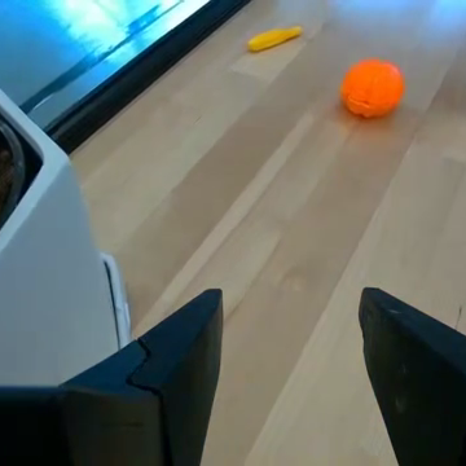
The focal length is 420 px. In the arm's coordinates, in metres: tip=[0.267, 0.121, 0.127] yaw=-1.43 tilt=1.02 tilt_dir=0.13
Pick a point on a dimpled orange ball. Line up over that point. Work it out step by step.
Dimpled orange ball: pixel (372, 89)
Going straight down, the gripper lands at: (266, 439)
Gap right in the image ~ 0.094 m
Gap up in the image ~ 0.260 m
Image right, in the arm's axes = (cos(yaw), sin(yaw)) = (cos(-1.43), sin(-1.43)) = (0.140, -0.990)
Image up, in the arm's axes = (-sin(yaw), cos(yaw)) = (0.990, 0.140)
Move = gap right * image right + gap up * image up = 0.094 * (0.140, -0.990) + 0.260 * (0.990, 0.140) = (0.271, -0.057) m
Goal = tip + move = (0.267, 0.121) + (0.271, -0.057) = (0.538, 0.064) m
Length of the move = sqrt(0.271**2 + (-0.057)**2) = 0.277 m
Lined up to begin with (within 0.02 m)? 0.277 >= 0.02, so no
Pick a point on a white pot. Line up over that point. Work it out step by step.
White pot: pixel (25, 325)
Going straight down, the gripper lands at: (266, 439)
Gap right in the image ~ -0.085 m
Gap up in the image ~ 0.011 m
Image right, in the arm's axes = (cos(yaw), sin(yaw)) = (cos(-1.43), sin(-1.43)) = (0.140, -0.990)
Image up, in the arm's axes = (-sin(yaw), cos(yaw)) = (0.990, 0.140)
Move = gap right * image right + gap up * image up = -0.085 * (0.140, -0.990) + 0.011 * (0.990, 0.140) = (-0.001, 0.086) m
Goal = tip + move = (0.267, 0.121) + (-0.001, 0.086) = (0.266, 0.207) m
Length of the move = sqrt((-0.001)**2 + 0.086**2) = 0.086 m
Lined up to begin with (within 0.02 m)? 0.086 >= 0.02, so no
